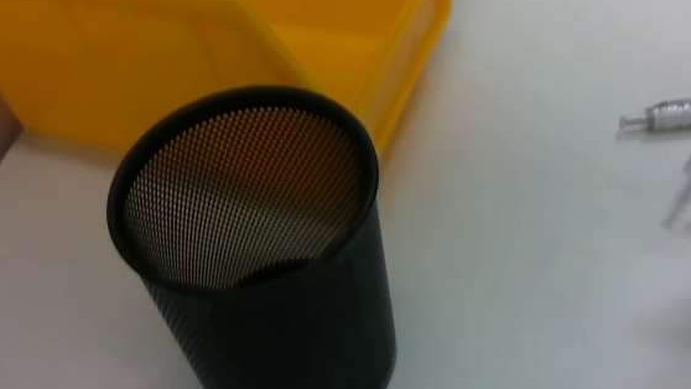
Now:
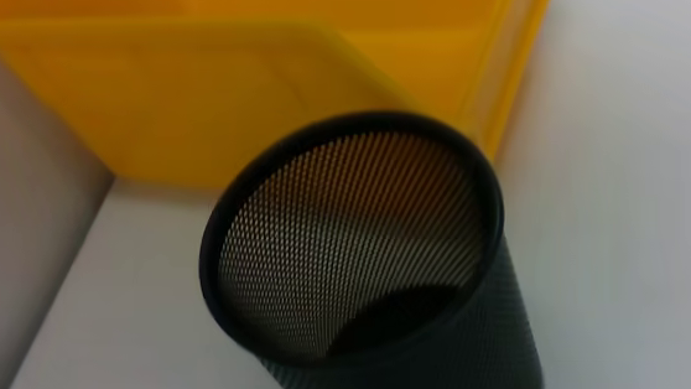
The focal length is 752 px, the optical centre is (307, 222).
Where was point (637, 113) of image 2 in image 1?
[507, 132]
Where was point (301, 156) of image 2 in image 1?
[211, 120]
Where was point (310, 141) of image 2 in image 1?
[221, 108]
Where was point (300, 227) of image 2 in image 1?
[202, 186]
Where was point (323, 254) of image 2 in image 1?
[220, 215]
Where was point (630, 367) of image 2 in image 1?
[472, 343]
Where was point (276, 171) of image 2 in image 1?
[187, 130]
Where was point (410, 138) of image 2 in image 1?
[309, 116]
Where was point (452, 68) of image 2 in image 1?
[357, 71]
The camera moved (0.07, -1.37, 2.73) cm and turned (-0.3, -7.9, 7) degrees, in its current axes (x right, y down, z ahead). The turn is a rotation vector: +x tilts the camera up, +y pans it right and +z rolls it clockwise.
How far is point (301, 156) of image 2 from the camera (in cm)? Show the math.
Match in image 1: (211, 120)
Lens distortion: small
With the camera's turn undone = (211, 120) rotated by (0.3, 7.9, -7) degrees = (303, 123)
Shift in y = 123 - 156 = -33 px
Pixels from centre = 123 - 222 = -99 px
Depth = (focal length · move down - pixels from centre · move ahead) / shift = (752 · (-1.37) - (-99) · 2.73) / (-33) = (-1030.24 - (-270.27)) / (-33) = -759.97 / (-33) = 23.0 cm
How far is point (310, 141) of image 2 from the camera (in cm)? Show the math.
Match in image 1: (221, 108)
Lens distortion: small
With the camera's turn undone = (221, 108) rotated by (0.3, 7.9, -7) degrees = (311, 110)
Shift in y = 110 - 141 = -31 px
Pixels from centre = 110 - 222 = -112 px
Depth = (focal length · move down - pixels from centre · move ahead) / shift = (752 · (-1.37) - (-112) · 2.73) / (-31) = (-1030.24 - (-305.76)) / (-31) = -724.48 / (-31) = 23.4 cm
